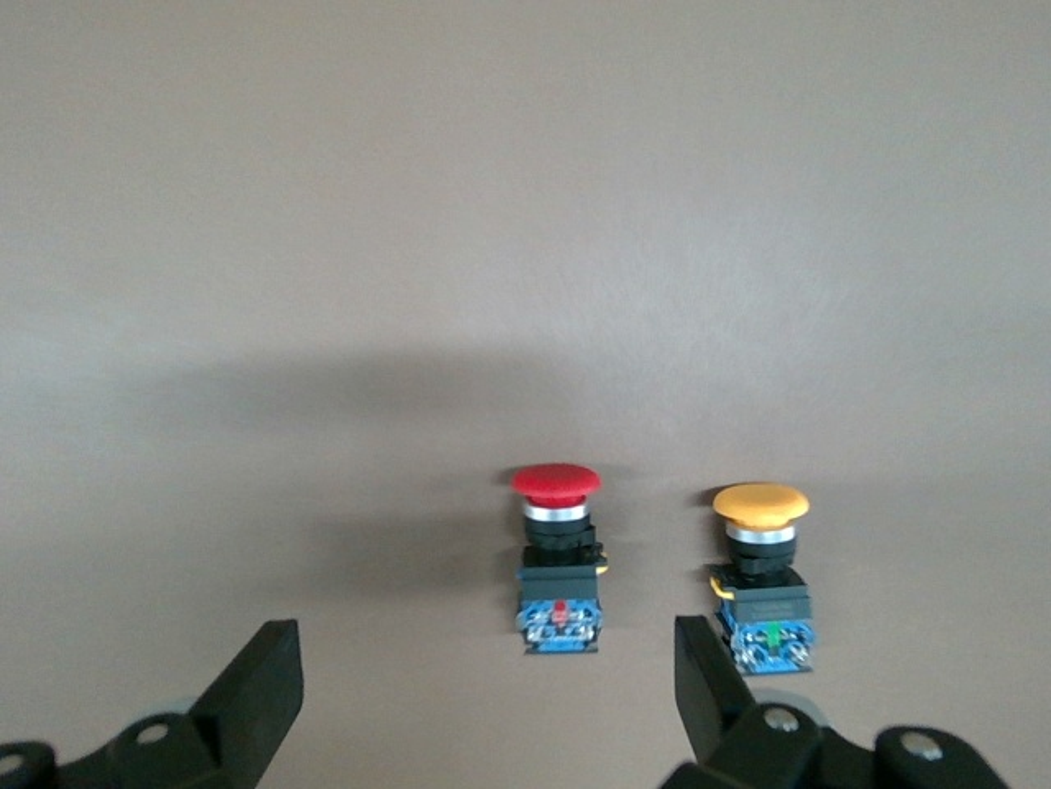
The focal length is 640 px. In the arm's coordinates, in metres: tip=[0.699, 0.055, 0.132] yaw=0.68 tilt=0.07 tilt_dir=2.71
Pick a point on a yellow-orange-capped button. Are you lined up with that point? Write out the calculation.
Yellow-orange-capped button: pixel (757, 505)
Spot straight below the gripper: (512, 511)
Gap right in the image ≈ 0.106 m
Gap up in the image ≈ 0.007 m
Image right, in the arm's axes = (cos(yaw), sin(yaw)) = (cos(0.68), sin(0.68)) = (0.778, 0.629)
Image up, in the arm's axes = (-sin(yaw), cos(yaw)) = (-0.629, 0.778)
Move = gap right * image right + gap up * image up = 0.106 * (0.778, 0.629) + 0.007 * (-0.629, 0.778) = (0.078, 0.072) m
New position = tip + move = (0.699, 0.055) + (0.078, 0.072) = (0.777, 0.127) m
Distance to move = sqrt(0.078^2 + 0.072^2) = 0.106 m
Lined up (within 0.02 m)? 0.106 >= 0.02, so no
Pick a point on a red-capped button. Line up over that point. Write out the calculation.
Red-capped button: pixel (552, 485)
Spot straight below the gripper: (512, 511)
Gap right in the image ≈ 0.019 m
Gap up in the image ≈ 0.017 m
Image right, in the arm's axes = (cos(yaw), sin(yaw)) = (cos(0.68), sin(0.68)) = (0.778, 0.629)
Image up, in the arm's axes = (-sin(yaw), cos(yaw)) = (-0.629, 0.778)
Move = gap right * image right + gap up * image up = 0.019 * (0.778, 0.629) + 0.017 * (-0.629, 0.778) = (0.004, 0.025) m
New position = tip + move = (0.699, 0.055) + (0.004, 0.025) = (0.703, 0.080) m
Distance to move = sqrt(0.004^2 + 0.025^2) = 0.025 m
Lined up before the move (within 0.02 m)? 0.025 >= 0.02, so no
